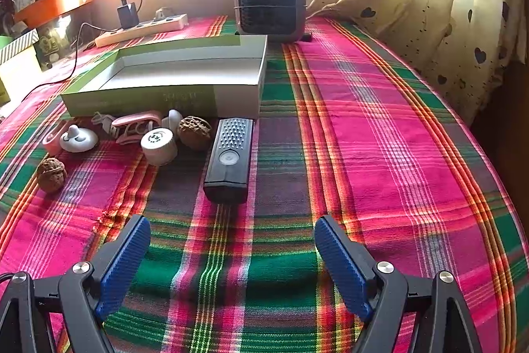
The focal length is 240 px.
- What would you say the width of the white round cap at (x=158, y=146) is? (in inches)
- approximately 1.1 in
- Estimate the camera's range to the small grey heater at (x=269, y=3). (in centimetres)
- approximately 32.1 cm
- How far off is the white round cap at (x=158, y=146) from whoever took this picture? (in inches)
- approximately 6.9 in
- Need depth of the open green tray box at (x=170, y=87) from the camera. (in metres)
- approximately 0.207 m
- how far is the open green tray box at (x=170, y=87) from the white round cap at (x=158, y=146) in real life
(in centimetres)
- approximately 6.3 cm
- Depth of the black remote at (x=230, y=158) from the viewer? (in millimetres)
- approximately 155 mm
